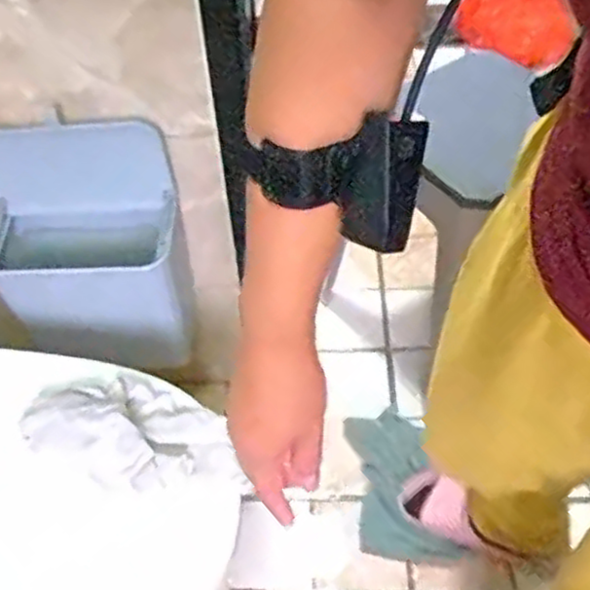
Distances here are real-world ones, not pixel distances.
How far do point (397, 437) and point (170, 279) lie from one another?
479 mm

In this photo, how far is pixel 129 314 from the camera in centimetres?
108.7

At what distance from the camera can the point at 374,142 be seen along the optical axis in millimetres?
393

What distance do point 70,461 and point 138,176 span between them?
15.55 inches

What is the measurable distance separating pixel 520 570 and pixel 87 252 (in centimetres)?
77.7

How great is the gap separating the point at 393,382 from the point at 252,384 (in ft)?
2.896

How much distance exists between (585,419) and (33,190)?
2.524ft

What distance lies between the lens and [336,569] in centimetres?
112.9

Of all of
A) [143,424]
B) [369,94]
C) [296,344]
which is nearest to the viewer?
[369,94]

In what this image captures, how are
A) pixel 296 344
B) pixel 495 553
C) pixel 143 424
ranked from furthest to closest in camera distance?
1. pixel 495 553
2. pixel 143 424
3. pixel 296 344

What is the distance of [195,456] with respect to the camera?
0.780 meters

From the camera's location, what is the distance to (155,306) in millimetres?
1098

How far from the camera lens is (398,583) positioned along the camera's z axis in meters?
1.118

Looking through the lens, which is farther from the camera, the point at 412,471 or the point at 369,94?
the point at 412,471

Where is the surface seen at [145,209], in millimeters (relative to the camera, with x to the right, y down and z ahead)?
(-206, -118, 990)

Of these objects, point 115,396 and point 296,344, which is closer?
point 296,344

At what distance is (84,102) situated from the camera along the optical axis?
908 millimetres

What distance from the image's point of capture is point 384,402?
130.1 cm

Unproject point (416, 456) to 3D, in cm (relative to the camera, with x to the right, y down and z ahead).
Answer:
(20.0, 26.8, 123.6)

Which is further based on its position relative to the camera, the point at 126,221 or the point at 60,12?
the point at 126,221

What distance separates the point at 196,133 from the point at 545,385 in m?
0.652

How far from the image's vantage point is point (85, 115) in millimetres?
913

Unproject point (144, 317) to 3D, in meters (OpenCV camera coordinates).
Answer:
(-0.230, 0.035, 1.101)
